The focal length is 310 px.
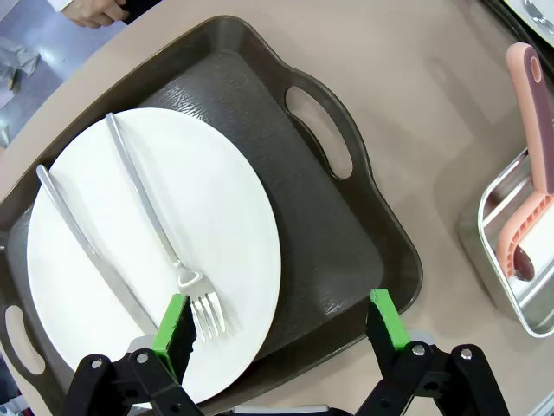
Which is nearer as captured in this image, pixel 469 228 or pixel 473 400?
pixel 473 400

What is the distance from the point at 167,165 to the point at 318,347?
0.590 feet

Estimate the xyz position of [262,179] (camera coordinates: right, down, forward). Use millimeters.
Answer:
(-11, -26, 248)

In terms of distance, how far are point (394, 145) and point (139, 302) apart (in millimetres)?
247

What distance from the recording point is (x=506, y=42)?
0.23 meters

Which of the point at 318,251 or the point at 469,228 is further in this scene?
the point at 318,251

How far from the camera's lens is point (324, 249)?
23.6 centimetres

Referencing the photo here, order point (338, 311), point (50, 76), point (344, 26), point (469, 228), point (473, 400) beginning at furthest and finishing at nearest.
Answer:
point (50, 76) → point (344, 26) → point (338, 311) → point (469, 228) → point (473, 400)

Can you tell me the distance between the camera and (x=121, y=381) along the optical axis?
0.08 m

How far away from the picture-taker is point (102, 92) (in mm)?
278

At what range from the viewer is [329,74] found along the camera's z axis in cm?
25.2

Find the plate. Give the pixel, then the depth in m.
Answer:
(218, 225), 0.229 m

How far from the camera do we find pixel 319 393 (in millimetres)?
224

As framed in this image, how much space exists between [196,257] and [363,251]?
127 millimetres

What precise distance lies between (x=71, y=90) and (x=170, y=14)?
140mm

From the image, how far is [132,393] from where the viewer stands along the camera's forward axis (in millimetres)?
87

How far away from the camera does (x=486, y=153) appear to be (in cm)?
22.8

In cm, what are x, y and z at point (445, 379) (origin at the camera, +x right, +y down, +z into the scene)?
(5.6, 5.5, 8.4)
